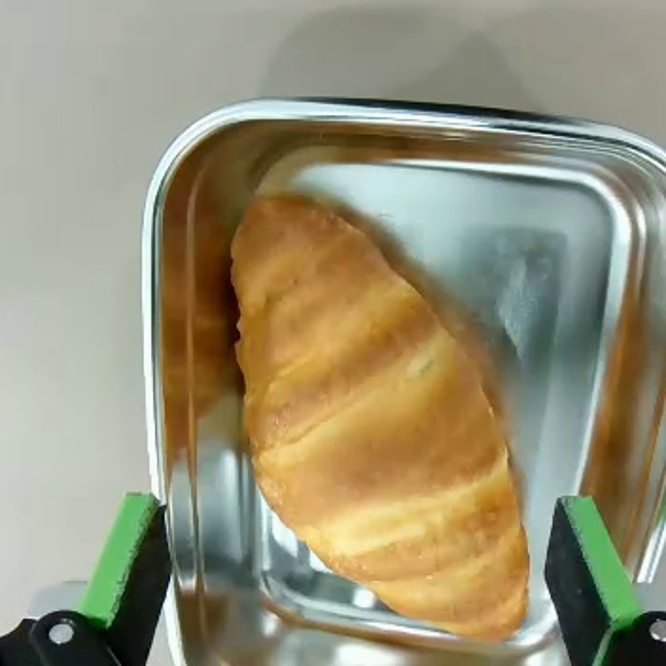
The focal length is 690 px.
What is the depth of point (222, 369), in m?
0.189
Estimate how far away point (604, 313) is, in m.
0.183
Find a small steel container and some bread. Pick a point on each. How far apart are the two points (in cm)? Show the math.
Small steel container: at (564, 229), depth ≈ 17.9 cm
Bread: at (371, 419), depth ≈ 16.2 cm
Gap across the image ≈ 7.0 cm
Depth gap = 17.9 - 16.2 = 1.7 cm
Distance = √(gap across the image² + depth gap²) = √(7.0² + 1.7²) = 7.2 cm
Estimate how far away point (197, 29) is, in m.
0.189
